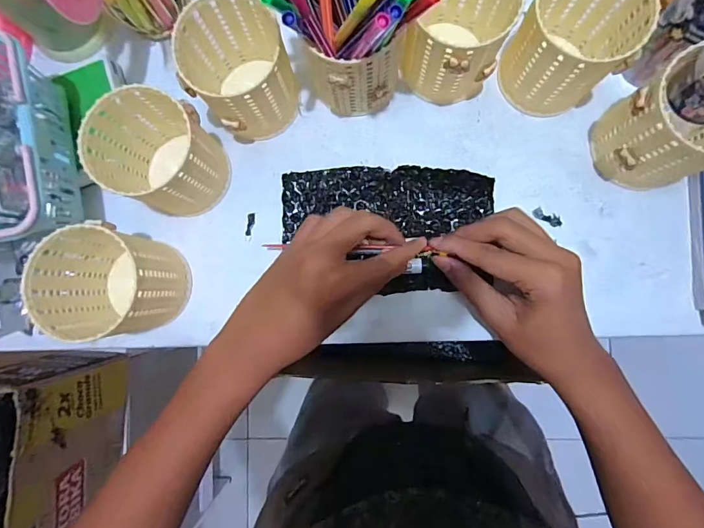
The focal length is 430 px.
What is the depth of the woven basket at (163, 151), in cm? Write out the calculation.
Opposite edges: (82, 119), (230, 181)
Actual size ≈ 13.7 cm
Apparent size = √((230 − 82)² + (181 − 119)²) = 160 px
Depth = focal length × actual size ÷ apparent size = 430 × 13.7 ÷ 160 = 36.8 cm
